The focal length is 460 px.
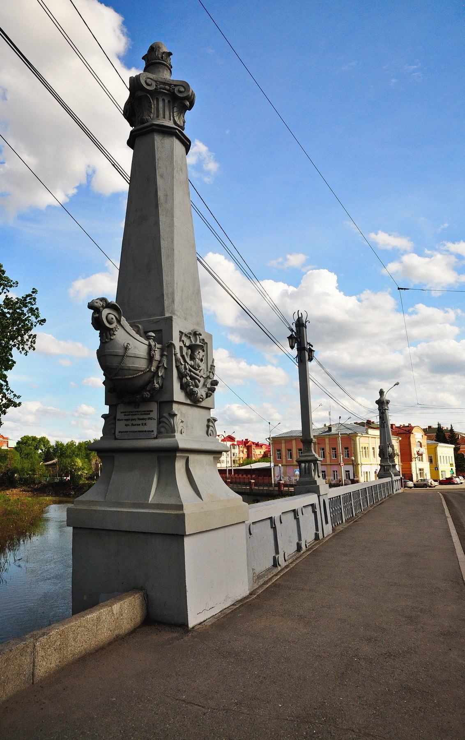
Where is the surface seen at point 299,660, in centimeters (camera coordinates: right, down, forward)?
(47, 205, 321)

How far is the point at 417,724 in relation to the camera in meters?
2.46

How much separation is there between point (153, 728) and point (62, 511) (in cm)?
4019

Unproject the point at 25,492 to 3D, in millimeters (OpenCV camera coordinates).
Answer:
(-31223, 18474, 68562)

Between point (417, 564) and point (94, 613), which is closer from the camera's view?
point (94, 613)

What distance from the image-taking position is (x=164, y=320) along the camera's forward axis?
453cm

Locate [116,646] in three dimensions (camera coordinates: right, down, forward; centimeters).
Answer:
(-85, 202, 333)

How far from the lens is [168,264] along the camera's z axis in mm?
4766

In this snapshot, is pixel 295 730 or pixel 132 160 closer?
pixel 295 730

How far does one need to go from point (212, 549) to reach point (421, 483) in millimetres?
60464

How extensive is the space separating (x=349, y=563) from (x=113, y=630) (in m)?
4.26

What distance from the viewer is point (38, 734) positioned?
92.3 inches

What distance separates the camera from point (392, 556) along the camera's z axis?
7.32 meters

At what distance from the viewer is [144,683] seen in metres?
2.83

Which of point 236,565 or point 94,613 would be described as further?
point 236,565

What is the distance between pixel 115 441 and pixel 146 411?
0.43 m

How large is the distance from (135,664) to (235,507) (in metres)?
1.80

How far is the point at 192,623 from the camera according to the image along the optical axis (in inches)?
148

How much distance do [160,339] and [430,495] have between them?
84.5 ft

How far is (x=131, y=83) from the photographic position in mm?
5105

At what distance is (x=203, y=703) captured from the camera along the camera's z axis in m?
2.61

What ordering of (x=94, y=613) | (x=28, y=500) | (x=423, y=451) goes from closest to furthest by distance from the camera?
(x=94, y=613)
(x=28, y=500)
(x=423, y=451)

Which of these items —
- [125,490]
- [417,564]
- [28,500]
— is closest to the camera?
[125,490]
